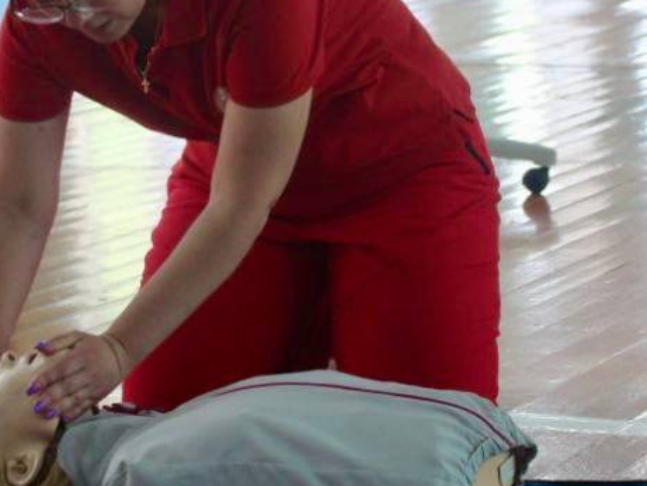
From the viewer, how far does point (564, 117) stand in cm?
543

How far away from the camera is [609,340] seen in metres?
3.37

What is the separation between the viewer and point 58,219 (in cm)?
447

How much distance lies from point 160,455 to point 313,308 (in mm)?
516

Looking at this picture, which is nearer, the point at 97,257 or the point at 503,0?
the point at 97,257

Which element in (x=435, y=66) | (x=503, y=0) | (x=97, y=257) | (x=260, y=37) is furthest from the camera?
(x=503, y=0)

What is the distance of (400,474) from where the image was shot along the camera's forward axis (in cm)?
224

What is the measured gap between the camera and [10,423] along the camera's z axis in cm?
241

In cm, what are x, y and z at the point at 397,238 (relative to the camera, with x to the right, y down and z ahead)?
(9, -1, 264)

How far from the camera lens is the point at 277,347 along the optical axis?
2750 millimetres

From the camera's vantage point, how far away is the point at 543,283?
3.77 metres

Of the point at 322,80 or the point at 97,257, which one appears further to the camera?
the point at 97,257

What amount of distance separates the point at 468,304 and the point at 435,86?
0.28 m

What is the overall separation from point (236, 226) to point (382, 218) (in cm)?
42

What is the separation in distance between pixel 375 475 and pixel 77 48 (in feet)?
1.98

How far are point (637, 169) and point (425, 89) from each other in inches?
85.4

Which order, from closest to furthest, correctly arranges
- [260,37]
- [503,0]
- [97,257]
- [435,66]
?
1. [260,37]
2. [435,66]
3. [97,257]
4. [503,0]

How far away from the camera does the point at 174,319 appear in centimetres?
226

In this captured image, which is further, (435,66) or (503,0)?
(503,0)

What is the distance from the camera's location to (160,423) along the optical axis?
2390 millimetres

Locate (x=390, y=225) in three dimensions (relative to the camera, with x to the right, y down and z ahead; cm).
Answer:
(9, -2, 265)

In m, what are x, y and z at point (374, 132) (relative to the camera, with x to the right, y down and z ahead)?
(0.06, -0.14, 2.60)

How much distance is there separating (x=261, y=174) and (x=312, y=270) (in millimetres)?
491
